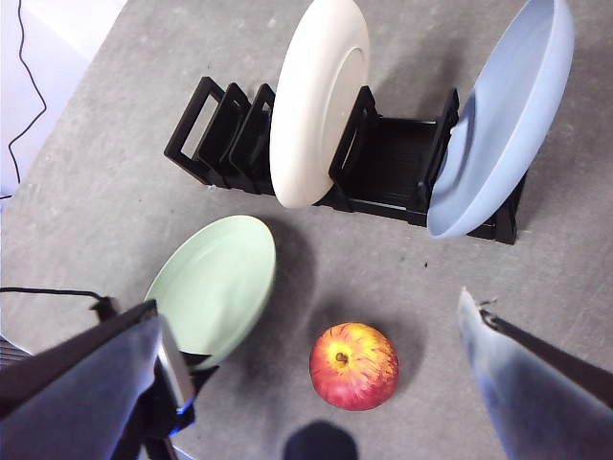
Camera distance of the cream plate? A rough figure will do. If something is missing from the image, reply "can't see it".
34cm
